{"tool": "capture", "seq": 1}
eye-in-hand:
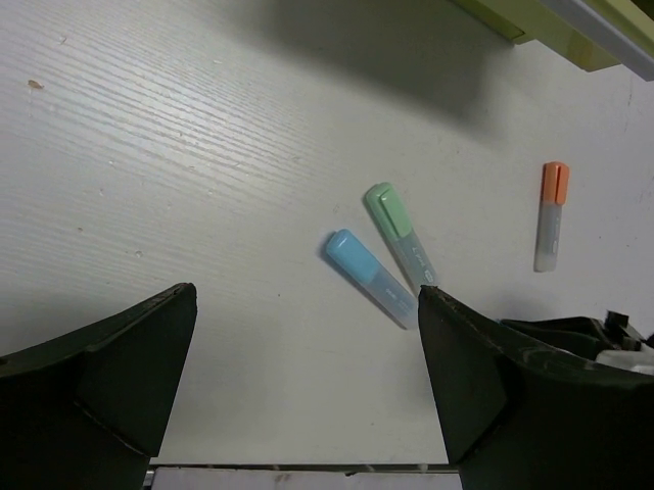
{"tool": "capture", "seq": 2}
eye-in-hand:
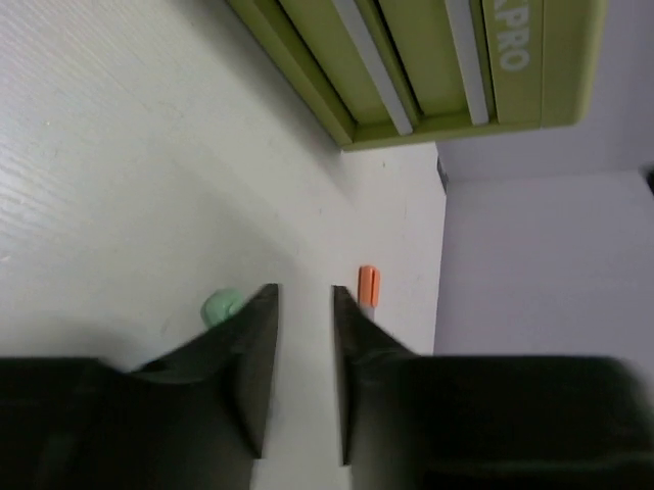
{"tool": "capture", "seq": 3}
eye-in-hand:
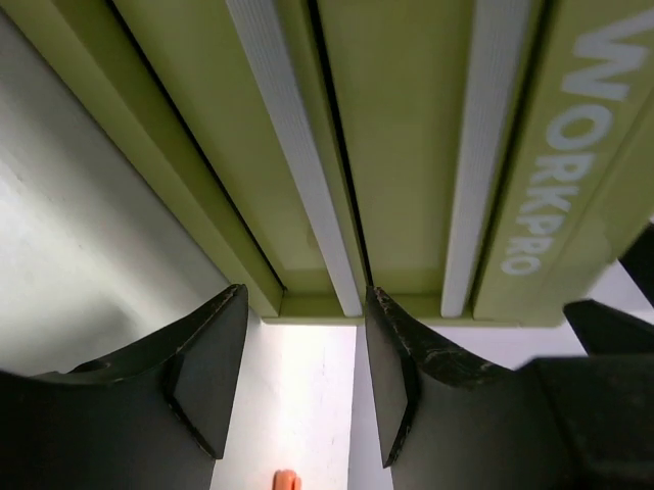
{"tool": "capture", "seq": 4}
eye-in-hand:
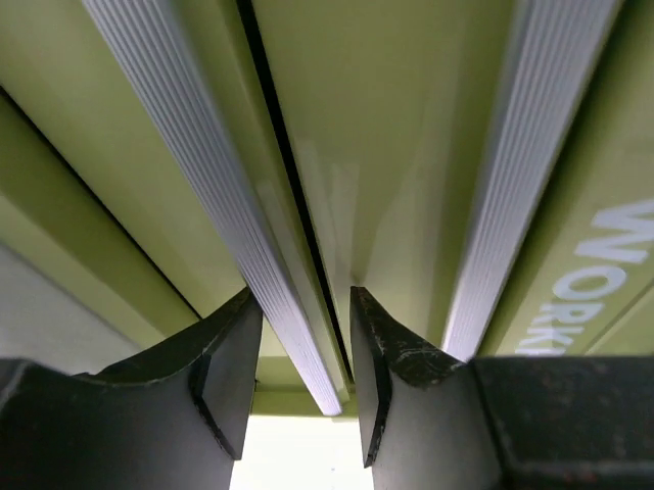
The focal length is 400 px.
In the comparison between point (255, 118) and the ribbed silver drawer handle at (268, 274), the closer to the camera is point (255, 118).
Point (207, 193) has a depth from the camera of 92 mm.
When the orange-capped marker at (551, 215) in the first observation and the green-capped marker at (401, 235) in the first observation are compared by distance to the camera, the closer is the green-capped marker.
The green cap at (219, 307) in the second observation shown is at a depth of 234 mm.
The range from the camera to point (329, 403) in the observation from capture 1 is 324 mm.
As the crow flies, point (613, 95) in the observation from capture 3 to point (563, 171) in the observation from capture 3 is 32 mm.
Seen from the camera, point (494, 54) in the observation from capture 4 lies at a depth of 66 mm.
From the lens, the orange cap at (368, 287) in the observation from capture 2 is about 437 mm away.
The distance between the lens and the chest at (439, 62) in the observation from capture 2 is 287 mm.
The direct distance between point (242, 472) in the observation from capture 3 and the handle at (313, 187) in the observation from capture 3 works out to 198 mm.
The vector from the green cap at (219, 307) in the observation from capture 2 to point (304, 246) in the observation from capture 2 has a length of 117 mm.
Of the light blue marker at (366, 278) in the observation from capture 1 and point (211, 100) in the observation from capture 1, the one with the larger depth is the light blue marker at (366, 278) in the observation from capture 1.
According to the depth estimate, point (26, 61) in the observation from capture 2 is 152 mm from the camera.
